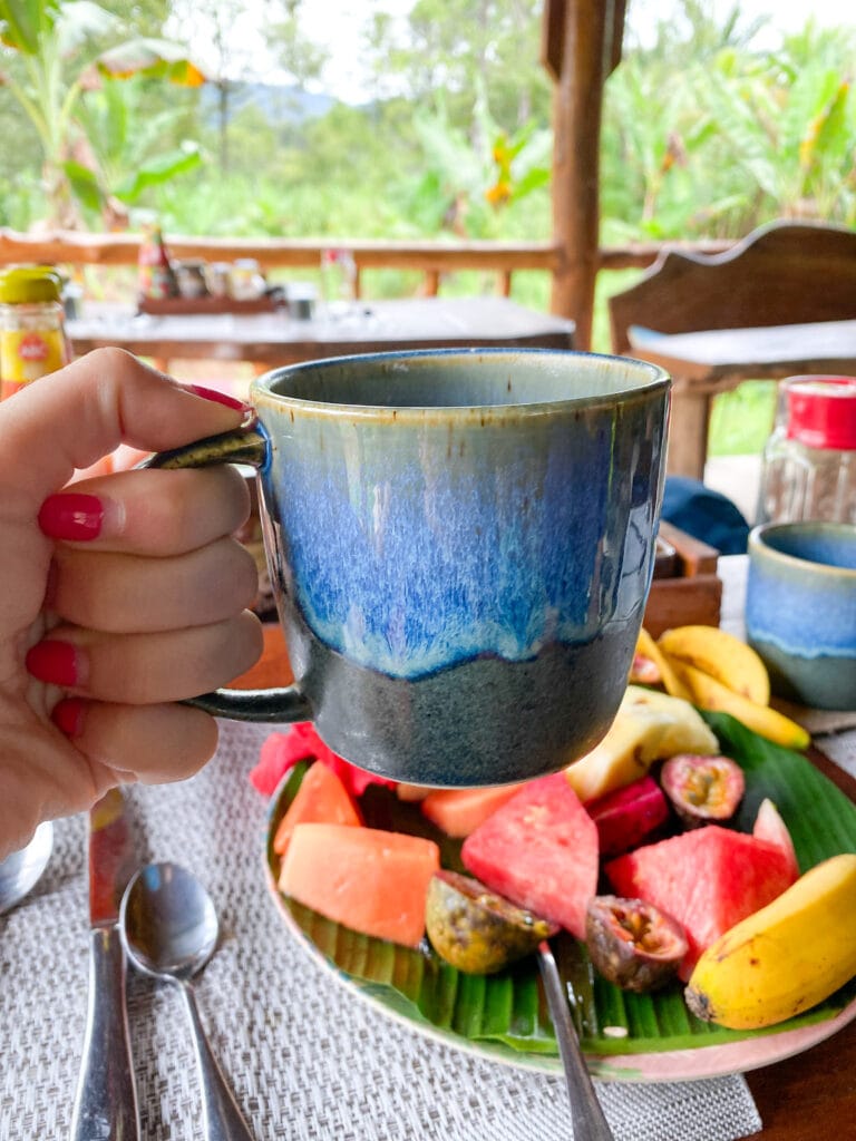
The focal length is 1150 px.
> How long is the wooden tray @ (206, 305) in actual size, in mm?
239 mm
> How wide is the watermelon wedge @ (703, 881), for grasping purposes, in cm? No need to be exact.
6 cm
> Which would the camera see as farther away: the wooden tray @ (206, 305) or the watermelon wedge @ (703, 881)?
the wooden tray
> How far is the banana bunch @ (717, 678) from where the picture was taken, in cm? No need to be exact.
58 cm
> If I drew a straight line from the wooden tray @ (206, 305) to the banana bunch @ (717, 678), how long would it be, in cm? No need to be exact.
148 cm
